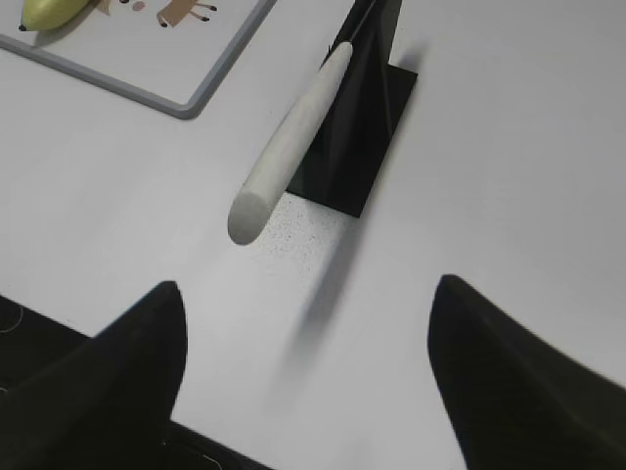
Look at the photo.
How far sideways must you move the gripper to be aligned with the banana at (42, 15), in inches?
left: 9 inches
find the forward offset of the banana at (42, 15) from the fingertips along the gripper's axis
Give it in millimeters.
approx. 364 millimeters
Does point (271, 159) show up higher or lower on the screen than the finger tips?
higher
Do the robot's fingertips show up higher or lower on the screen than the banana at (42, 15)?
lower
